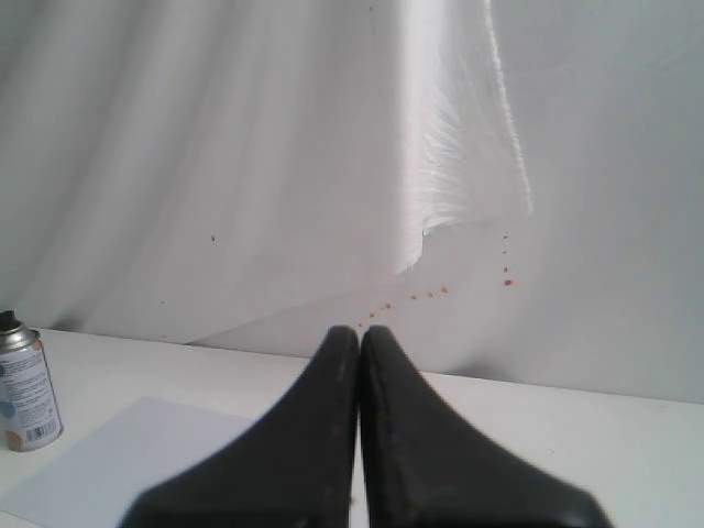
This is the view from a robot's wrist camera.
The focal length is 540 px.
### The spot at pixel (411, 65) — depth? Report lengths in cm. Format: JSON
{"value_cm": 60.3}

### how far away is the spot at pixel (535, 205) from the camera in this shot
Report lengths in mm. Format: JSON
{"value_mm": 651}

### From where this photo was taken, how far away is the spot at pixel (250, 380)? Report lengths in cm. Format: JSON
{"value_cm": 76.5}

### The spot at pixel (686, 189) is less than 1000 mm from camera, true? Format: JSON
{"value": true}

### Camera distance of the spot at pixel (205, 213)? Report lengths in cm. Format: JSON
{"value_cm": 78.5}

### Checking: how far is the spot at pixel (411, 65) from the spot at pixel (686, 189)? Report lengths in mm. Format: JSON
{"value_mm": 330}

